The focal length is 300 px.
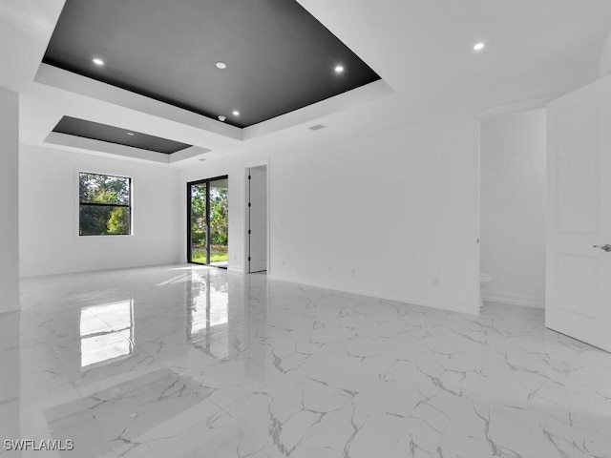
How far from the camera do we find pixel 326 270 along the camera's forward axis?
5262mm

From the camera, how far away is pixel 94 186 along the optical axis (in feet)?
22.4

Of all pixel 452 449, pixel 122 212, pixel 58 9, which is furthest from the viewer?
pixel 122 212

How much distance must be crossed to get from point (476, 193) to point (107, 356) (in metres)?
4.18

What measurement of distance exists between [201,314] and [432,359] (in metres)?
2.56

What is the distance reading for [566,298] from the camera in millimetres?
2939

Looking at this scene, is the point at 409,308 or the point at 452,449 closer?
the point at 452,449

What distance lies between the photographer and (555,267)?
3047 millimetres

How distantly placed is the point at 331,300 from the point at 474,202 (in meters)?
2.26

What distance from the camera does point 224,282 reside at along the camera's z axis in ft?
18.4

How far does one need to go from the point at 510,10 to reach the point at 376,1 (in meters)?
0.92

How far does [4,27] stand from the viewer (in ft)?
7.70

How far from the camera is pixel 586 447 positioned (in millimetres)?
1474

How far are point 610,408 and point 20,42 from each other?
5.00m

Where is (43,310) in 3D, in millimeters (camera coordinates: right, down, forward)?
(-3216, 1002, 3721)

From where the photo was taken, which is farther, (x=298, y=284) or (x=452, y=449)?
(x=298, y=284)

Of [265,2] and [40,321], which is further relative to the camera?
[40,321]

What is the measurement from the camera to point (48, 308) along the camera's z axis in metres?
3.80

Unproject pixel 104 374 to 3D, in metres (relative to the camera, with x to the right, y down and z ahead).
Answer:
(-1.44, 1.05, 2.18)

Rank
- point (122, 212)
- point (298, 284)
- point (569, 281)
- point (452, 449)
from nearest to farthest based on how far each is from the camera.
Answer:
point (452, 449), point (569, 281), point (298, 284), point (122, 212)

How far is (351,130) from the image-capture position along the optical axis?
4.43 m

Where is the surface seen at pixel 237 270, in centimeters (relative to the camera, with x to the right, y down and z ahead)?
(-155, 94, 686)

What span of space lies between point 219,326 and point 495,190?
4.15m
